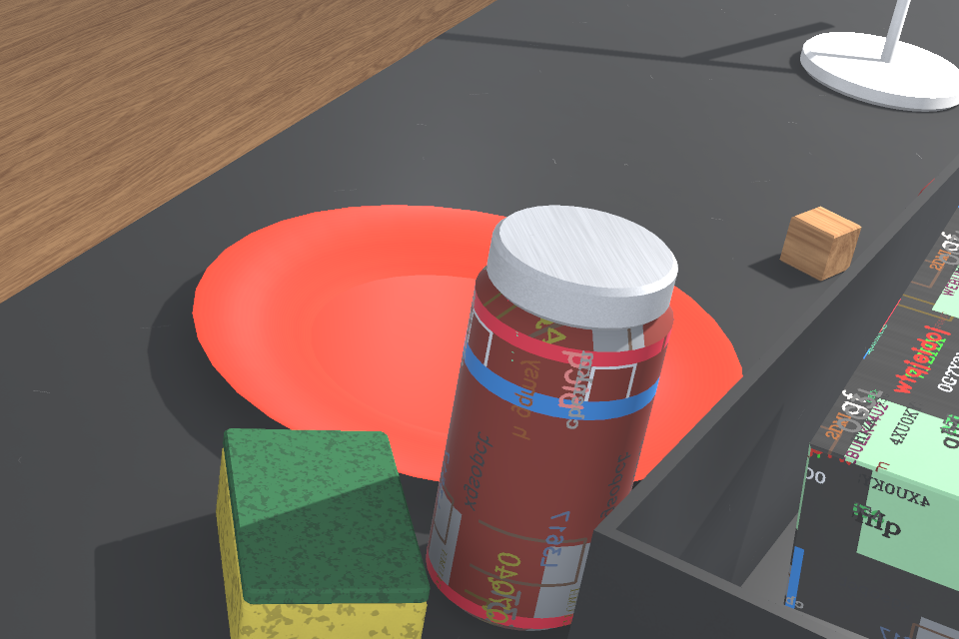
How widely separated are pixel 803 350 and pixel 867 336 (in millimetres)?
108

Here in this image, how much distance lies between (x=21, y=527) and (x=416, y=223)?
0.288m

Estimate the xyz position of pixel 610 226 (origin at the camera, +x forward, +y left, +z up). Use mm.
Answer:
(545, -43, 31)

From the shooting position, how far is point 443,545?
568 millimetres

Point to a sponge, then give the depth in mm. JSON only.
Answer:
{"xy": [317, 537], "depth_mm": 539}

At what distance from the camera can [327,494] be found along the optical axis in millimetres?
560

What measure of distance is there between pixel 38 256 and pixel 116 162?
0.992 feet

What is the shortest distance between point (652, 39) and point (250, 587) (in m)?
0.718

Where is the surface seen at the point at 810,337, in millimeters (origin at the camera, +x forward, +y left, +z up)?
(552, -110, -6)

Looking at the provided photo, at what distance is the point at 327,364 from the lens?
69.6 centimetres

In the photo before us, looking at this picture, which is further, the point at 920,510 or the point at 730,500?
the point at 730,500

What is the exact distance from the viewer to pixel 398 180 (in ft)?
2.880

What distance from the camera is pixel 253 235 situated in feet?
2.504

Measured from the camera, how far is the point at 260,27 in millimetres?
2863

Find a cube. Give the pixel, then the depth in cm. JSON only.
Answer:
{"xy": [820, 243], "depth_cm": 84.6}

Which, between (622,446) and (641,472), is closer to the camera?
(622,446)

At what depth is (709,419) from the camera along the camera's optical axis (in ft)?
1.573

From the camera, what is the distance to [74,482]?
1.982 feet

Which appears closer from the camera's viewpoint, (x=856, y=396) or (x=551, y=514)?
(x=856, y=396)
